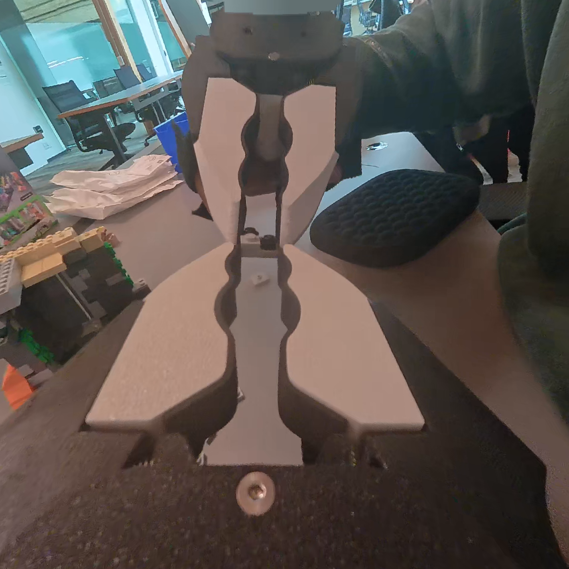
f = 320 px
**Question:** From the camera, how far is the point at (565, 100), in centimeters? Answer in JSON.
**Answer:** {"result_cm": 18.0}

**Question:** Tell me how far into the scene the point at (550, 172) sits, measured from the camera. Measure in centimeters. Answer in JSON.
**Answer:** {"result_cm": 20.3}

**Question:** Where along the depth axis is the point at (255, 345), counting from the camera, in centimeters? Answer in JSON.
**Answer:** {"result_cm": 26.1}

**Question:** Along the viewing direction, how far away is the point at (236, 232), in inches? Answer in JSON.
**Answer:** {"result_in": 5.6}

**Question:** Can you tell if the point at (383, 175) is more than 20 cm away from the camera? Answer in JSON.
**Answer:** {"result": true}

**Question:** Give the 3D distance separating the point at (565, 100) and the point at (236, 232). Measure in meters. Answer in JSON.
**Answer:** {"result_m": 0.190}

